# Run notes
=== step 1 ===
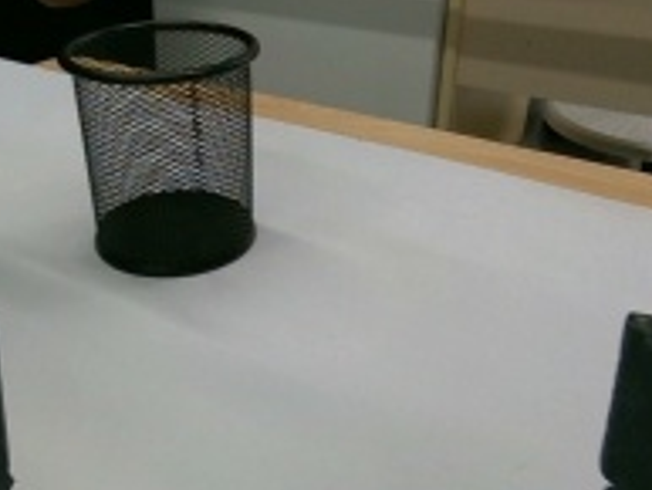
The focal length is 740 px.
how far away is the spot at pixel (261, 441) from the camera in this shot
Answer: 25.2 cm.
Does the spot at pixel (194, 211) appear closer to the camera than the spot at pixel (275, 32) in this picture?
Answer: Yes.
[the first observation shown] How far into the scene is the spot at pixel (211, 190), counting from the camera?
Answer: 33.4 cm.
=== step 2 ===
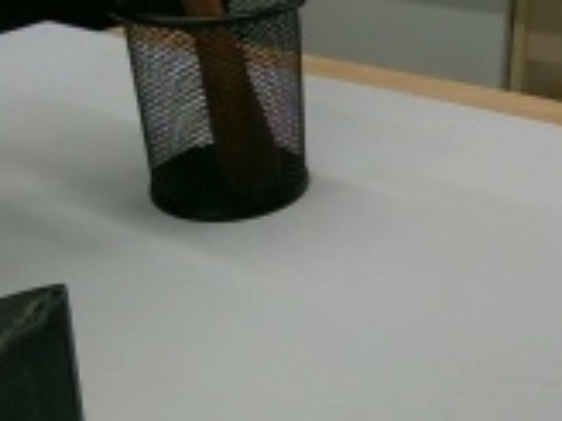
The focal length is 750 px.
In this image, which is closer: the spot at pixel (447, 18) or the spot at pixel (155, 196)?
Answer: The spot at pixel (155, 196).
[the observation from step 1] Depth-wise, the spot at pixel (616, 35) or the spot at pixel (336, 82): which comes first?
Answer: The spot at pixel (616, 35).
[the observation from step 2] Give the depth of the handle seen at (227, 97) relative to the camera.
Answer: 33.9 cm.
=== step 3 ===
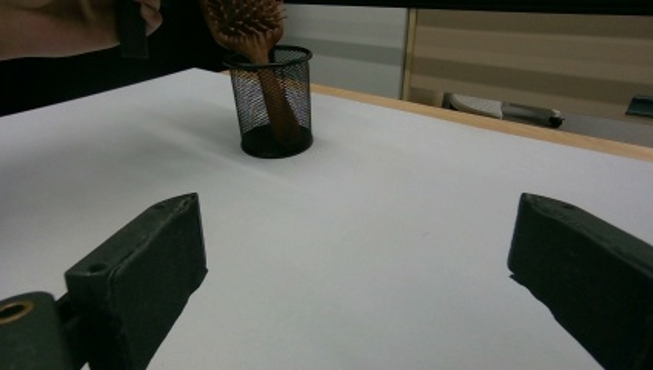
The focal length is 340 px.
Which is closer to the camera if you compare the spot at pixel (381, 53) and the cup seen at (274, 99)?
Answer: The cup seen at (274, 99).
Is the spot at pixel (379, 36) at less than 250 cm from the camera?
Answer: Yes.
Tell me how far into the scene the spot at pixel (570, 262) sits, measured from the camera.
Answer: 7.5 cm.
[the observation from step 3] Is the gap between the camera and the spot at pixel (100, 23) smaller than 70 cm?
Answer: Yes.
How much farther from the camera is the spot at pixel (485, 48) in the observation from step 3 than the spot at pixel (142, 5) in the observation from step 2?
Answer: 91.5 cm.
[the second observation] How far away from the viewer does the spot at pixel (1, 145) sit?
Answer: 47.2 cm.
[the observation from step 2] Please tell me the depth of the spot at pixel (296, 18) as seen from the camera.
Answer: 34.8 cm.
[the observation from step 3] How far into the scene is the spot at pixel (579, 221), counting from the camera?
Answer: 7.6 cm.
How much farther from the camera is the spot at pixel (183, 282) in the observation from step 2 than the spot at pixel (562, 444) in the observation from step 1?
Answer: 6.3 cm.
